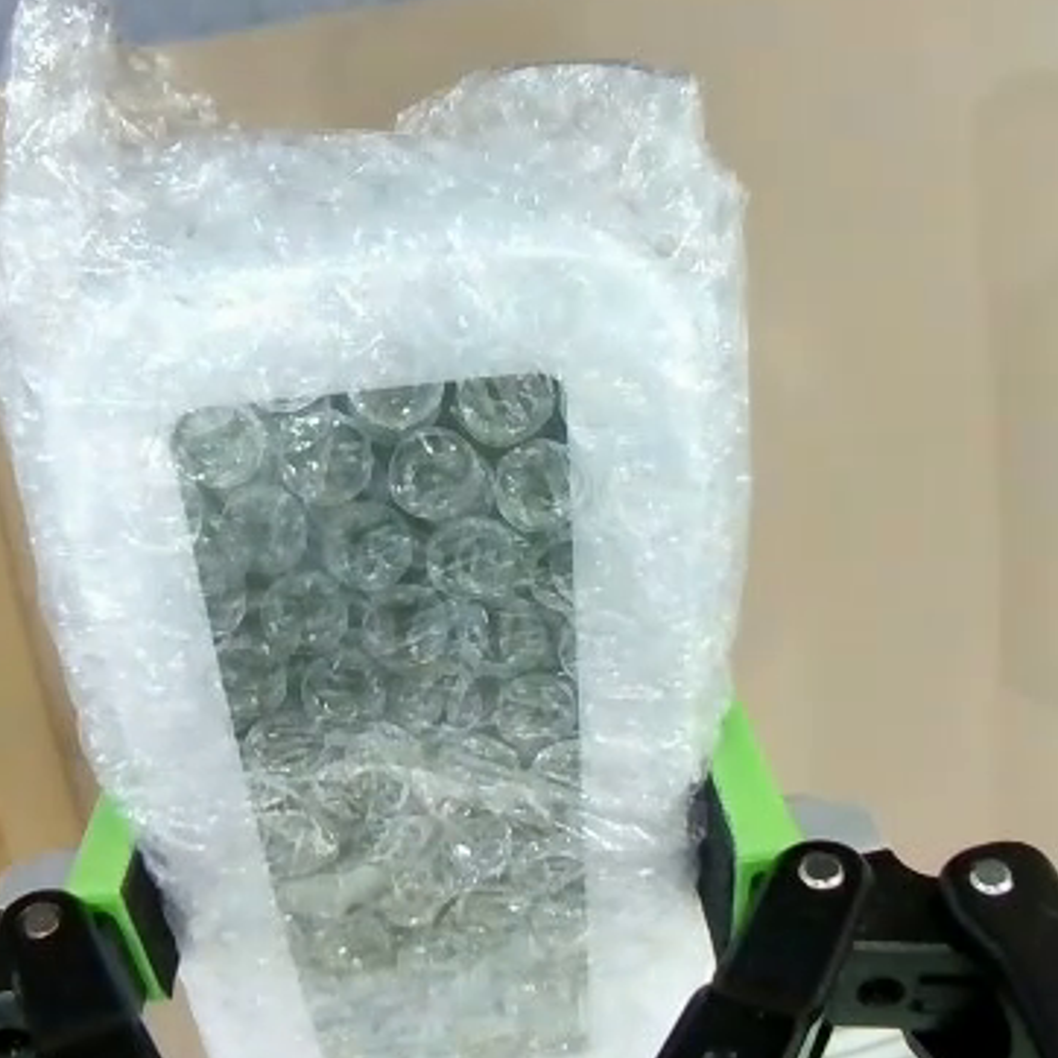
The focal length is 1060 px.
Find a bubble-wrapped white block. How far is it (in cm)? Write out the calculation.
Position in the image: (334, 647)
Opposite edges: (30, 534), (743, 534)
Size in the image = 743 − 30 = 713 px
Physical size ≈ 7.9 cm
Distance = focal length × physical size / size in the image = 1060 × 7.9 / 713 = 11.7 cm
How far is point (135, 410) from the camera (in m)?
0.10
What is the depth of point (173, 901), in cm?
12.7
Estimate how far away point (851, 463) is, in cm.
48.5
